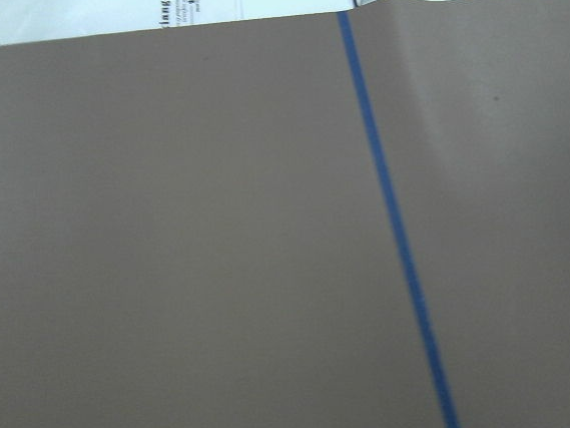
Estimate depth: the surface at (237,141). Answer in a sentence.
The surface at (237,141) sits about 40.3 cm away.

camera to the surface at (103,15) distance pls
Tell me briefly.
57.2 cm, roughly.

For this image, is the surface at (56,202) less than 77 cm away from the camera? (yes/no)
Yes.

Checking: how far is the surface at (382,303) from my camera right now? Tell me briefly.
About 35.8 cm from the camera.

